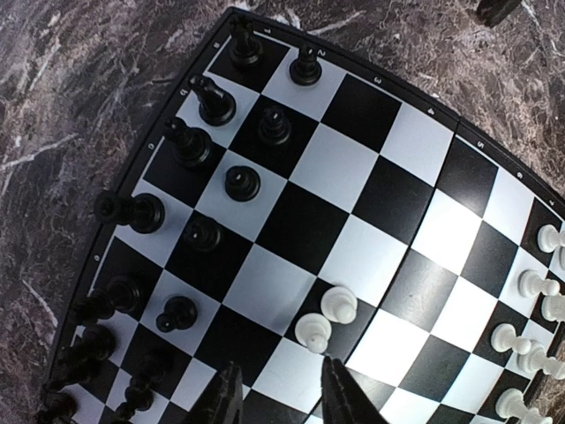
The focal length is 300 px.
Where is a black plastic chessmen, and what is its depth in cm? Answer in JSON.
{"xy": [216, 109], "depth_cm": 12.7}
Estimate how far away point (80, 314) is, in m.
0.09
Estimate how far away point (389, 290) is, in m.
0.13
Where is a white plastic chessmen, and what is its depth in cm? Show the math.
Pixel: (338, 305)
Endpoints: (321, 303), (357, 306)
Size in the image = √((357 − 321)² + (306 − 303)²) = 36 px
Physical size ≈ 1.5 cm
Distance from the camera = focal length × physical size / size in the image = 300 × 1.5 / 36 = 12.5 cm
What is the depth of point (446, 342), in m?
0.13
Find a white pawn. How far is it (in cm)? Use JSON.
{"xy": [505, 339], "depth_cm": 11.6}
